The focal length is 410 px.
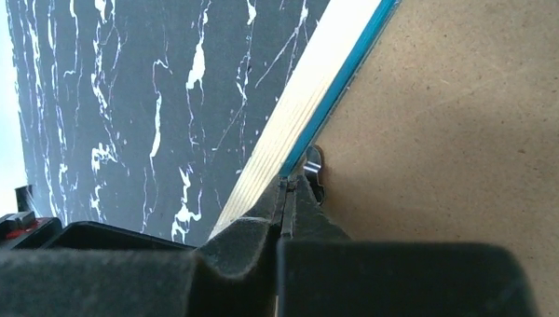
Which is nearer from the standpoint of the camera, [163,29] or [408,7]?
[408,7]

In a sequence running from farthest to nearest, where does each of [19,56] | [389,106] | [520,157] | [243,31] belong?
[19,56]
[243,31]
[389,106]
[520,157]

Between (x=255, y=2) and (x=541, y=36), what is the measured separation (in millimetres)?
115

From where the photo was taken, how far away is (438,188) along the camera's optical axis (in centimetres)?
10.8

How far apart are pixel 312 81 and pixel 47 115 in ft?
1.268

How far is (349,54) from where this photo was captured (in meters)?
0.130

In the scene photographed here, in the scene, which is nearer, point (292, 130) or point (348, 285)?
point (348, 285)

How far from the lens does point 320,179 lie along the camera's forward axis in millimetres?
152

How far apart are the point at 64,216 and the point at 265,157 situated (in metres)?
0.390

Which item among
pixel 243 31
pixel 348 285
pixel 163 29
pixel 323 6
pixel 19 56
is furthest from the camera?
pixel 19 56

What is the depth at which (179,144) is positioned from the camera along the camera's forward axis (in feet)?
0.799

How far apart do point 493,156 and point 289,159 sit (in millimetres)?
85

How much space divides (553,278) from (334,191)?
0.237 feet

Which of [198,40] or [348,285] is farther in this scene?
[198,40]

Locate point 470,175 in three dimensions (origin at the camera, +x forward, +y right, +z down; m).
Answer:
(0.100, 0.049, 0.004)

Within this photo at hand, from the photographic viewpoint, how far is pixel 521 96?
0.284 ft

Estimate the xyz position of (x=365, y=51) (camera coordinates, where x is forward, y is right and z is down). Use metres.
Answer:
(0.123, 0.027, -0.033)

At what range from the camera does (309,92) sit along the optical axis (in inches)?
5.89

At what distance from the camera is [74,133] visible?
0.386m

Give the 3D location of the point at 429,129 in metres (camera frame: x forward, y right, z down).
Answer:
(0.106, 0.041, -0.008)

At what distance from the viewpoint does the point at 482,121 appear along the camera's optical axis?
94mm

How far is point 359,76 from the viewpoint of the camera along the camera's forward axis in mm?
127

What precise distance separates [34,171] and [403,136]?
55.8 cm
